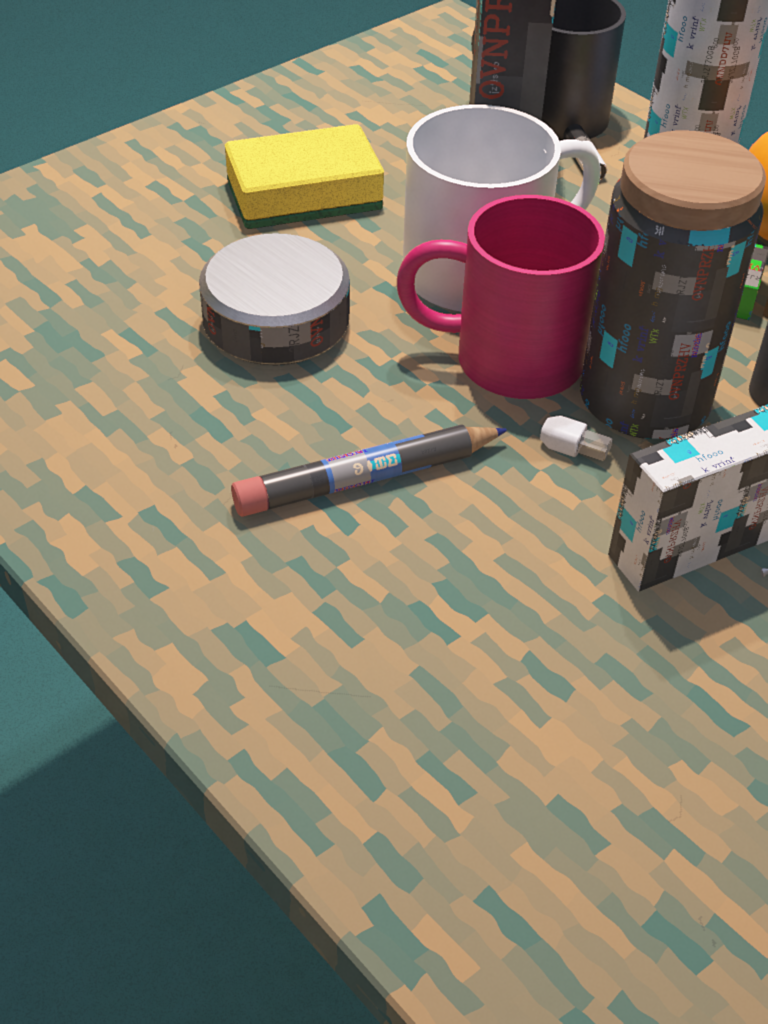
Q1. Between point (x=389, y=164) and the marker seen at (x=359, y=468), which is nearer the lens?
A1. The marker seen at (x=359, y=468) is closer.

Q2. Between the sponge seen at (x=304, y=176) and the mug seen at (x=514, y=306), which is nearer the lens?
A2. The mug is closer.

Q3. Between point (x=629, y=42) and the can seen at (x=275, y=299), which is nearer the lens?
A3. The can seen at (x=275, y=299) is closer.

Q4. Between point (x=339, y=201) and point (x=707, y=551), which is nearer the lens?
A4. Point (x=707, y=551) is closer.

